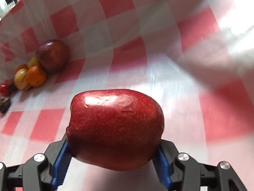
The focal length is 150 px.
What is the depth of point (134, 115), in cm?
8.5
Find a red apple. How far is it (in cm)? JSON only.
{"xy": [116, 128], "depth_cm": 8.2}
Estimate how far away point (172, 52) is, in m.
0.18
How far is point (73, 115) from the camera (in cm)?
9.2
